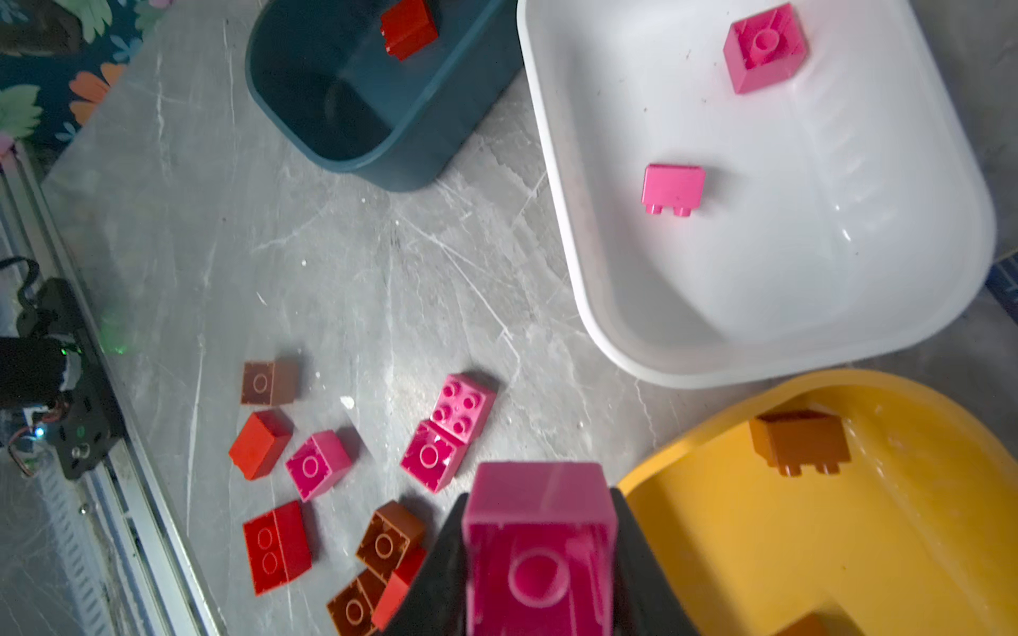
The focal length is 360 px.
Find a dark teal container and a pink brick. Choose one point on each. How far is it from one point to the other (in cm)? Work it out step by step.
Dark teal container: at (379, 117), depth ~ 30.1 cm
Pink brick: at (538, 518), depth ~ 6.9 cm
Gap across the image ~ 22.6 cm
Depth gap = 30.1 - 6.9 = 23.2 cm
Total distance = sqrt(gap across the image**2 + depth gap**2) = sqrt(22.6**2 + 23.2**2) = 32.4 cm
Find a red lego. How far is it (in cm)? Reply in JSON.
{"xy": [273, 533], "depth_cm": 25.9}
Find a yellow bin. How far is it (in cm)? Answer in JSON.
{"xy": [882, 548], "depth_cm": 18.1}
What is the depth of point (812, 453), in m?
0.170
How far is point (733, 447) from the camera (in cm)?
20.3
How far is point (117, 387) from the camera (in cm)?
34.9
